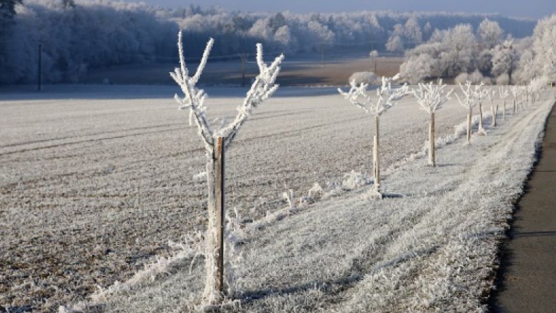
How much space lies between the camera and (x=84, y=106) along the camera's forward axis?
6528 cm

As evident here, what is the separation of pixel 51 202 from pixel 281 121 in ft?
103

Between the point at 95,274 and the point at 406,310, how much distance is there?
608cm

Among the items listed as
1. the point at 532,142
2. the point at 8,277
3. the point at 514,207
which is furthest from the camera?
the point at 532,142

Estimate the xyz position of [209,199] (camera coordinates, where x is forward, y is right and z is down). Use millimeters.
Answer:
(9406, -985, 626)

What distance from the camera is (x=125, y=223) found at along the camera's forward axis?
1576 centimetres

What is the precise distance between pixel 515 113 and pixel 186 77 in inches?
1983

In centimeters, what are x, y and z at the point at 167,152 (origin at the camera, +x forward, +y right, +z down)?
(3026, -511, -17)

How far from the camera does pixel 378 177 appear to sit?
1693 cm

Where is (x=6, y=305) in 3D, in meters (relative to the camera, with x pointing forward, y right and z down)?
(10.38, -4.29, 2.35)

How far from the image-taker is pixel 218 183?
367 inches

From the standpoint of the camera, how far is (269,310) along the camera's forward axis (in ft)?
29.4

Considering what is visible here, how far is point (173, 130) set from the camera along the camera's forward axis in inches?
1644

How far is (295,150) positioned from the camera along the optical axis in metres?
30.5

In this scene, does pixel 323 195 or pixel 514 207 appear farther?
pixel 323 195

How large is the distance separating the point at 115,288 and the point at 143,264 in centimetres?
178

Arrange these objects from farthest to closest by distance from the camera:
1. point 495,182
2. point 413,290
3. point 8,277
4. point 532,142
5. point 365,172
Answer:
point 532,142 > point 365,172 > point 495,182 > point 8,277 > point 413,290

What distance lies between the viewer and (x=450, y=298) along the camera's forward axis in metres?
8.77

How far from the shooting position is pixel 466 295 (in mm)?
8872

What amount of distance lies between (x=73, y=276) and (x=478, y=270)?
7029mm

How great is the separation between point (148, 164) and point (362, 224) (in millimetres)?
14557

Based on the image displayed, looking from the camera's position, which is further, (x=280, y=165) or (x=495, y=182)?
(x=280, y=165)

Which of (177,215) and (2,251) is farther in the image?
(177,215)
